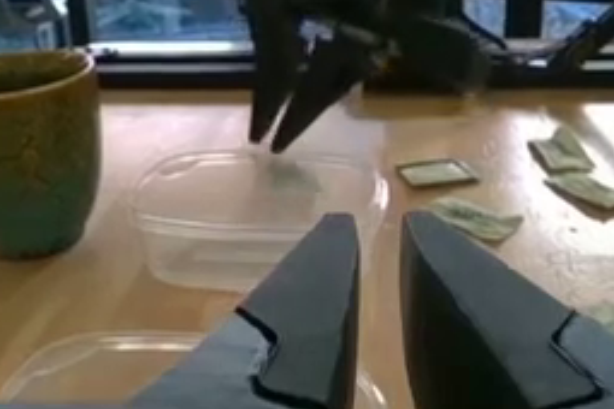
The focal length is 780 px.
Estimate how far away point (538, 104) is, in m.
0.696
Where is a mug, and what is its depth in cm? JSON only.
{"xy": [13, 104], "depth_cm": 43.0}
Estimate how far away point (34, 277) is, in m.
0.460
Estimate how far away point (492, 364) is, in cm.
6.6
